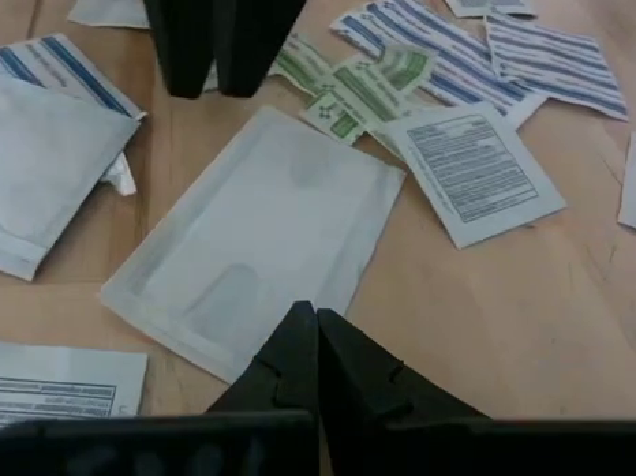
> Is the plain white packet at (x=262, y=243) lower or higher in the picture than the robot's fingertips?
higher
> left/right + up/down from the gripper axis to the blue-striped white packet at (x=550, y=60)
right 112 mm / up 68 mm
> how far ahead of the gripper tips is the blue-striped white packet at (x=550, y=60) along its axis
118 mm
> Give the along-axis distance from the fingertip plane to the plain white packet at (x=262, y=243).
20 mm
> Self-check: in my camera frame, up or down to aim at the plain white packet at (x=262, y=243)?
up
